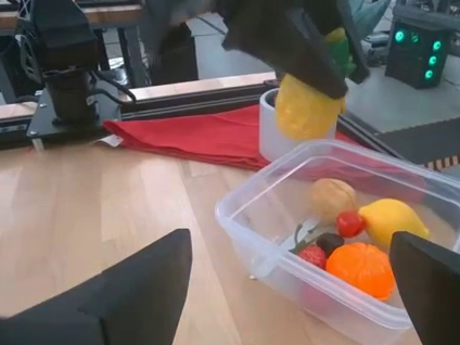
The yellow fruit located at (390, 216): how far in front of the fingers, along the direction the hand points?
~7.5 inches
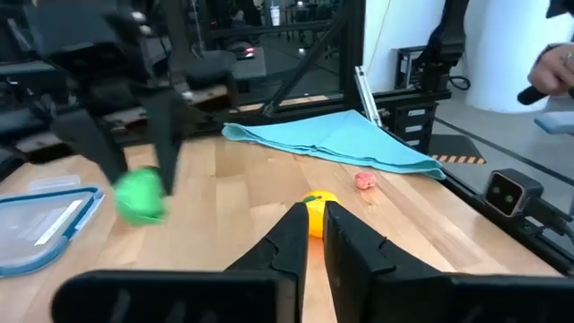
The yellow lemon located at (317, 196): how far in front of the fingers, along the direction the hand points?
~8.1 inches
